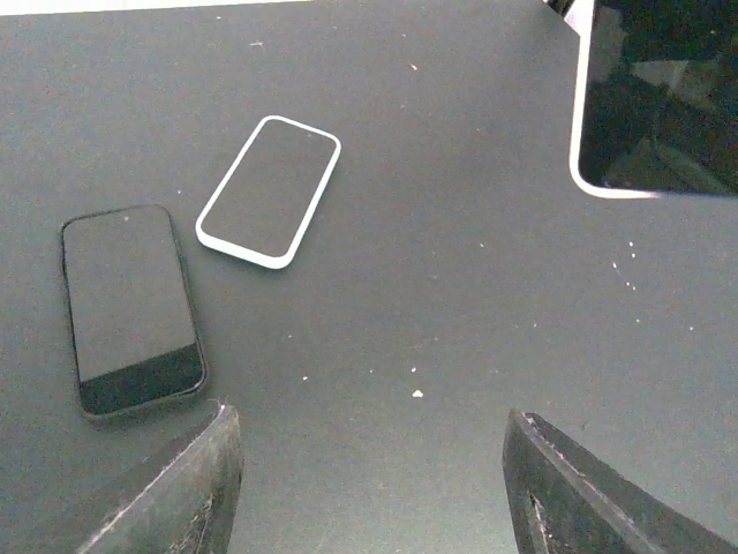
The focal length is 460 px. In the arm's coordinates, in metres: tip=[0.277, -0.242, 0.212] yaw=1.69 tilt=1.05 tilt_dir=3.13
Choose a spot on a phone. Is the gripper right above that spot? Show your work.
Phone: pixel (134, 331)
Going straight down, the gripper lands at: (293, 526)
Offset right in the image ≈ -0.113 m
Offset up in the image ≈ 0.104 m
Image right, in the arm's axes = (cos(yaw), sin(yaw)) = (cos(1.69), sin(1.69)) = (-0.119, 0.993)
Image up, in the arm's axes = (-sin(yaw), cos(yaw)) = (-0.993, -0.119)
Move = offset right × image right + offset up × image up = -0.113 × (-0.119, 0.993) + 0.104 × (-0.993, -0.119) = (-0.090, -0.125) m
Goal = tip + move = (0.277, -0.242) + (-0.090, -0.125) = (0.187, -0.367) m
Length of the move = √((-0.090)² + (-0.125)²) = 0.154 m
Lined up (within 0.02 m)? 0.154 ≥ 0.02, so no
